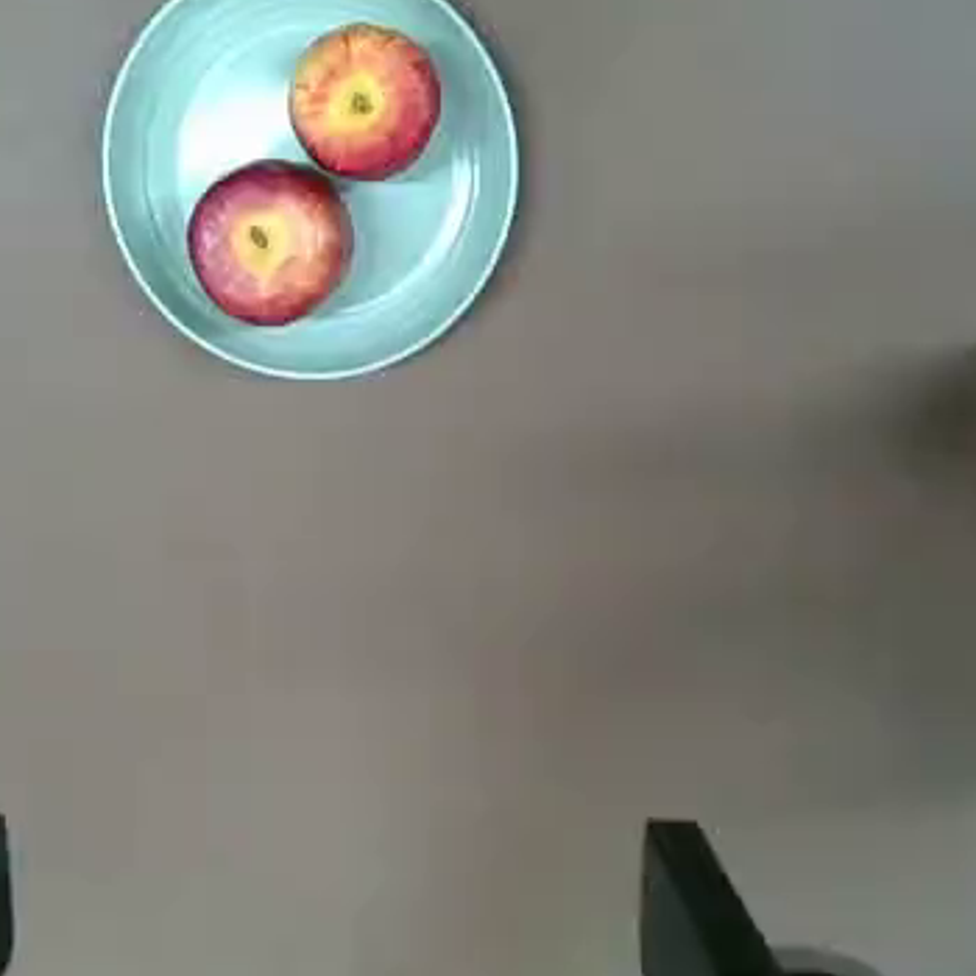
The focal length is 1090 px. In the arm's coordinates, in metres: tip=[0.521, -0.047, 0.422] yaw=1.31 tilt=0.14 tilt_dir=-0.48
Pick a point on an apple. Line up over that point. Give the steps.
Apple: pixel (363, 82)
Where the gripper would land: (411, 375)
Offset right in the image: about -0.019 m
Offset up in the image: about 0.139 m
Image right, in the arm's axes = (cos(yaw), sin(yaw)) = (cos(1.31), sin(1.31)) = (0.258, 0.966)
Image up, in the arm's axes = (-sin(yaw), cos(yaw)) = (-0.966, 0.258)
Move = offset right * image right + offset up * image up = -0.019 * (0.258, 0.966) + 0.139 * (-0.966, 0.258) = (-0.139, 0.018) m
New position = tip + move = (0.521, -0.047) + (-0.139, 0.018) = (0.382, -0.029) m
Distance to move = sqrt((-0.139)^2 + 0.018^2) = 0.140 m
Already lined up (within 0.02 m)? 0.140 >= 0.02, so no
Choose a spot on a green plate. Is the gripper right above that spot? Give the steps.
Green plate: pixel (196, 110)
Where the gripper would land: (411, 375)
Offset right in the image: about -0.105 m
Offset up in the image: about 0.132 m
Image right, in the arm's axes = (cos(yaw), sin(yaw)) = (cos(1.31), sin(1.31)) = (0.258, 0.966)
Image up, in the arm's axes = (-sin(yaw), cos(yaw)) = (-0.966, 0.258)
Move = offset right * image right + offset up * image up = -0.105 * (0.258, 0.966) + 0.132 * (-0.966, 0.258) = (-0.155, -0.067) m
New position = tip + move = (0.521, -0.047) + (-0.155, -0.067) = (0.366, -0.114) m
Distance to move = sqrt((-0.155)^2 + (-0.067)^2) = 0.169 m
Lined up (within 0.02 m)? 0.169 >= 0.02, so no
